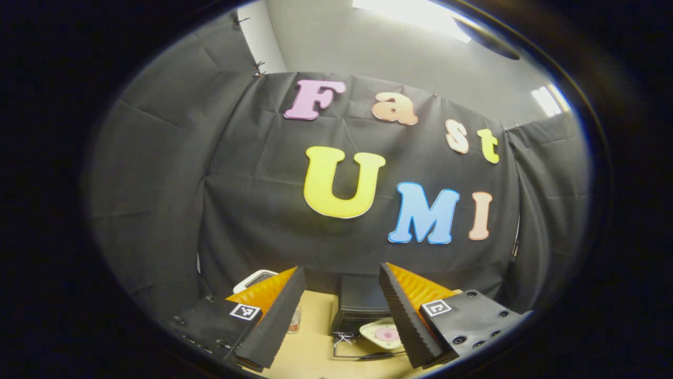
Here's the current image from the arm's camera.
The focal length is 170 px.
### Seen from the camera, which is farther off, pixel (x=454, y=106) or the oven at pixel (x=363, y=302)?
Pixel (x=454, y=106)

